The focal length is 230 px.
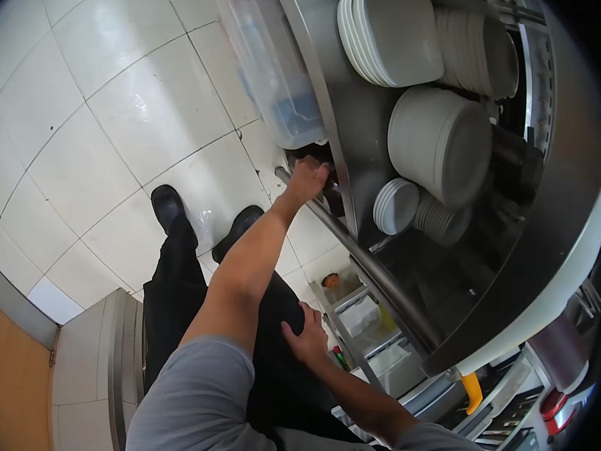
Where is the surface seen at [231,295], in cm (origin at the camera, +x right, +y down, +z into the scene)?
(-9.6, 9.9, 30.7)

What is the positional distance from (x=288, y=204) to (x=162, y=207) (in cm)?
53.4

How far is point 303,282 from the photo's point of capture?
138.0 centimetres

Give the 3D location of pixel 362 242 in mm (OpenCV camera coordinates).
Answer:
(134, 37, 490)

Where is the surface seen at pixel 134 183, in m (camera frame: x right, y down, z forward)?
(-0.580, -0.155, 0.656)

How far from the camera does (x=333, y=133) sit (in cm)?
34.9

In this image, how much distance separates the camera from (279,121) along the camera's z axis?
0.38 meters

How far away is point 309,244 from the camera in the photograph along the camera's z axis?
1.21 m

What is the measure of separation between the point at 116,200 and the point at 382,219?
2.732ft

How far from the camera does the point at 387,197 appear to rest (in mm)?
405

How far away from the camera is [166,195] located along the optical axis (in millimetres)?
721

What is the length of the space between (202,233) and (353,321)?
98.3 centimetres

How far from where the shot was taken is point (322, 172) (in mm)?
500

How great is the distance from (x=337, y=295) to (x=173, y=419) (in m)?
1.48

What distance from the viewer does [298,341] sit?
0.50 metres

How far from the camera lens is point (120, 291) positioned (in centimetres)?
81.5

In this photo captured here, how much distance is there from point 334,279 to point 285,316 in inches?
32.49
